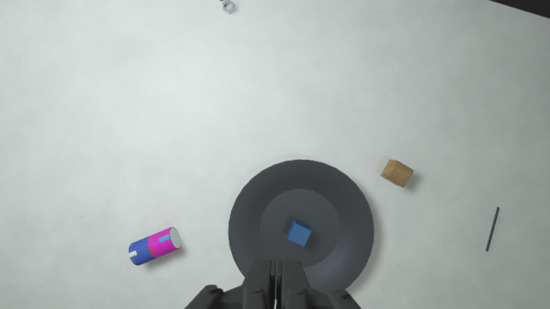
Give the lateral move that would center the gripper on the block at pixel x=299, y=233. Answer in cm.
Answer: Right by 2.9 cm
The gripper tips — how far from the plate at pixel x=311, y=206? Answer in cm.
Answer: 29.3 cm
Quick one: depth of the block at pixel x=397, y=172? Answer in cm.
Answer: 40.3 cm
